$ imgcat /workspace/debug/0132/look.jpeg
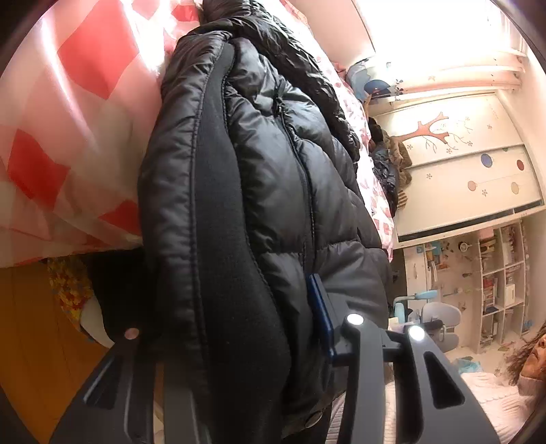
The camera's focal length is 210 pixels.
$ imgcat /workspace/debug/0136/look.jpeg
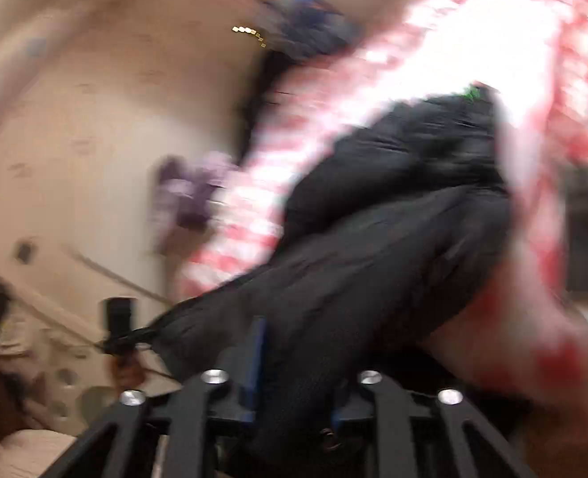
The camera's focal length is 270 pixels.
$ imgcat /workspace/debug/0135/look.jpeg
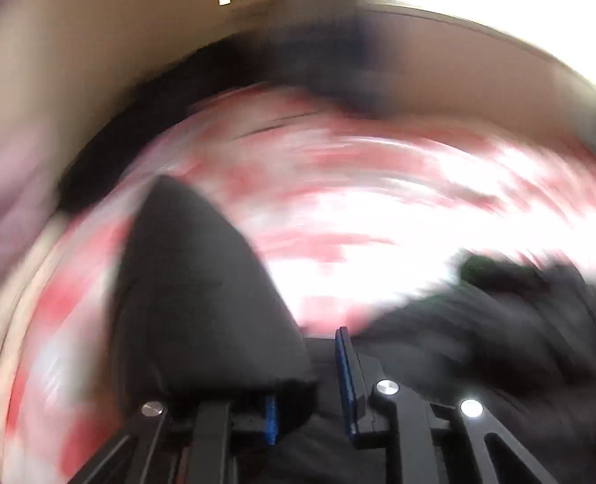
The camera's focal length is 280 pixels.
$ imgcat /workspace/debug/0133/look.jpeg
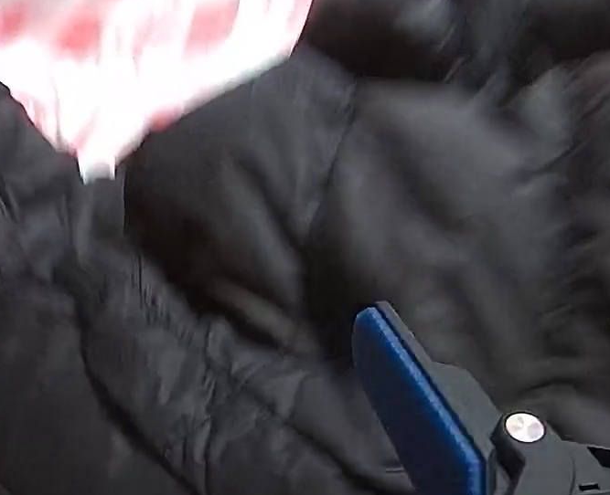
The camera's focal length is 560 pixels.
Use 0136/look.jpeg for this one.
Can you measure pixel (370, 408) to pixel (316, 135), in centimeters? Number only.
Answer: 94.1
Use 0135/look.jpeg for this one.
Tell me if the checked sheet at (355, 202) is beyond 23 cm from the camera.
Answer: Yep.
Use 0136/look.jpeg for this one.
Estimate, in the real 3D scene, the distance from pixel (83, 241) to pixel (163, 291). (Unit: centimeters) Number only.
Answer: 44.6
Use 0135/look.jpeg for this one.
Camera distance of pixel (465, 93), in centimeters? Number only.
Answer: 72.6
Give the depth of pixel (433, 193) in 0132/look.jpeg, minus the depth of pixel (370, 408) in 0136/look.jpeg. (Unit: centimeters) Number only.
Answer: 126.3
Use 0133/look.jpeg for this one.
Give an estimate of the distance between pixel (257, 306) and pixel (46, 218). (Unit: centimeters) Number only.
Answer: 17.0
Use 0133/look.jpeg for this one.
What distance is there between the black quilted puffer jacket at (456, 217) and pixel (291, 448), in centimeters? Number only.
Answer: 8.6
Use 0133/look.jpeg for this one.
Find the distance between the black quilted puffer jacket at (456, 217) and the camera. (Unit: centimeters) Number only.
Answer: 17.7
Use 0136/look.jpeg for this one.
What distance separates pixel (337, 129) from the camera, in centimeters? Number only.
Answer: 78.3
